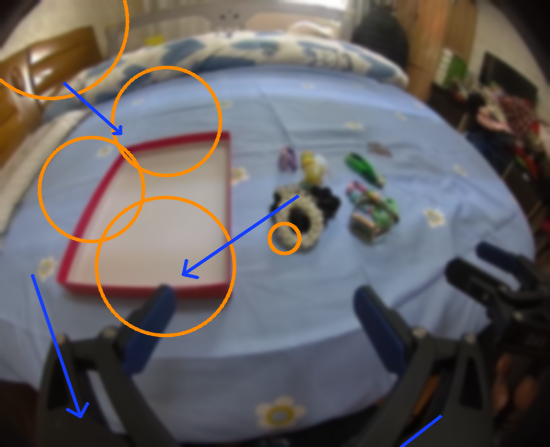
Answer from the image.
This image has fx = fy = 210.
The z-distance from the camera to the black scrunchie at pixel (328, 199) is 25.3 cm.
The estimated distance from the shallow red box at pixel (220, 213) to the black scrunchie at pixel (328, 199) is 13.4 cm.
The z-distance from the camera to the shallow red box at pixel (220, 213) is 25.6 cm.
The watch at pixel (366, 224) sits 23.0 cm from the camera.
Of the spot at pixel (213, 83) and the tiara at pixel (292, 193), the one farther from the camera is the spot at pixel (213, 83).
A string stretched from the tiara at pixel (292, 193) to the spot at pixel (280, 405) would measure 22.5 cm.
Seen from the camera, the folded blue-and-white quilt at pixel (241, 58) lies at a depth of 69.0 cm.
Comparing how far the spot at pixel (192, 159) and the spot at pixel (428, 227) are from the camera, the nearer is the spot at pixel (428, 227).
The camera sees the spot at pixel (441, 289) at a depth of 18.7 cm.
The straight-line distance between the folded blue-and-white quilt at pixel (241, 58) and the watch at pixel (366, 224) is 87.1 cm.
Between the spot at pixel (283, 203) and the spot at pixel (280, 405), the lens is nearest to the spot at pixel (280, 405).
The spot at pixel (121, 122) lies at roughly 45.1 cm from the camera.
